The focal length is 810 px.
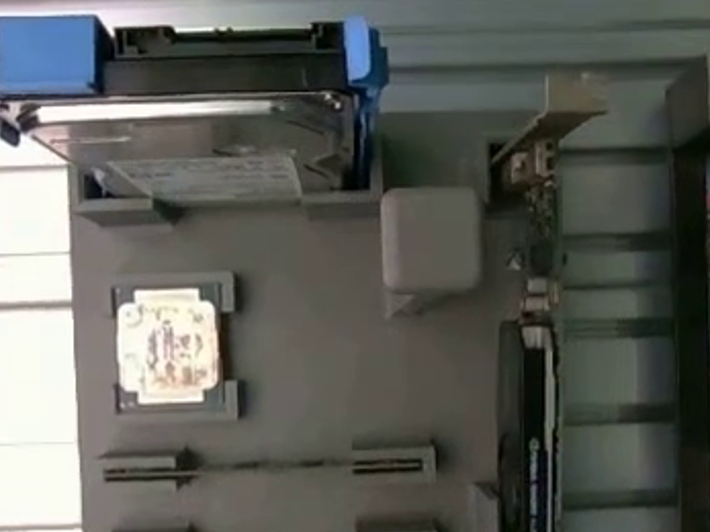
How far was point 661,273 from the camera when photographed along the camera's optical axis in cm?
37.4

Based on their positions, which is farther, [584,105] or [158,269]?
[158,269]

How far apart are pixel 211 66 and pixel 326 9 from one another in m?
0.18

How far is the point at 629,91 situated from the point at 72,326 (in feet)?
0.91

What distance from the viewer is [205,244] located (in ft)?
1.19

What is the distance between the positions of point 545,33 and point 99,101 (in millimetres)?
236

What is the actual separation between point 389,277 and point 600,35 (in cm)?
21.9

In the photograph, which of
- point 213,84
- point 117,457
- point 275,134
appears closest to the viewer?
point 213,84

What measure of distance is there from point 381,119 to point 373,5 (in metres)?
0.06

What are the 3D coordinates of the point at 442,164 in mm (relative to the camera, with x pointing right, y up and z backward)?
(39, 44, -368)

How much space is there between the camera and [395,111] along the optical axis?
0.37 m

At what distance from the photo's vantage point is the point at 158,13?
387mm

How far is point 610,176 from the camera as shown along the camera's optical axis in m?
0.38

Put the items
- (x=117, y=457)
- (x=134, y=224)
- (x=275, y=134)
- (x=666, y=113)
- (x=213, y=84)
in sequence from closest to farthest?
(x=213, y=84), (x=275, y=134), (x=117, y=457), (x=134, y=224), (x=666, y=113)

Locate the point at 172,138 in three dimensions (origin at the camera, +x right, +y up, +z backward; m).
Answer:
(-0.054, 0.037, -0.245)

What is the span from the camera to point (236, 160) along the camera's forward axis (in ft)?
0.89

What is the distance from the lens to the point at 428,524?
0.34 metres

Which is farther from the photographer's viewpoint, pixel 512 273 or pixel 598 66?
pixel 598 66

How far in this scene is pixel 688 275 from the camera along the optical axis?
0.35m

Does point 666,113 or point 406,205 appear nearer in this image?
point 406,205

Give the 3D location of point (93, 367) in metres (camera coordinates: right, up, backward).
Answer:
(-0.117, -0.045, -0.358)

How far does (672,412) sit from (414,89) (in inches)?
7.54

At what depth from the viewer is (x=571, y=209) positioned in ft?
1.24
